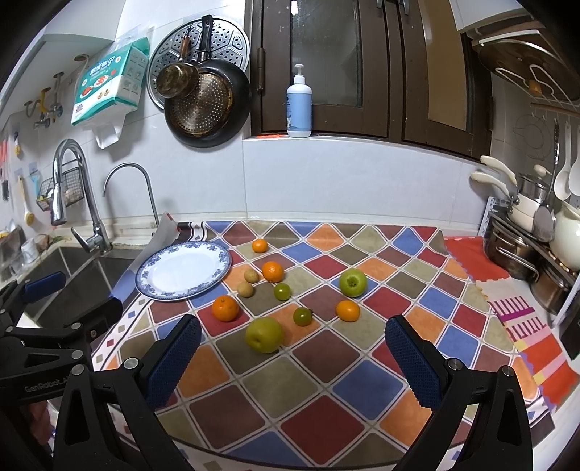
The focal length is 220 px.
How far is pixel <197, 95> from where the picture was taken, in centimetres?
38 cm
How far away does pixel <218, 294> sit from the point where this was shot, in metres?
0.38 m
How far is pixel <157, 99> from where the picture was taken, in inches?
16 in
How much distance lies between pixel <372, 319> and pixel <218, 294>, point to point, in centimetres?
27 cm
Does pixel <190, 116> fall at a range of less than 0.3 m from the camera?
No
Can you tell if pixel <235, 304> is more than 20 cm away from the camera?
Yes
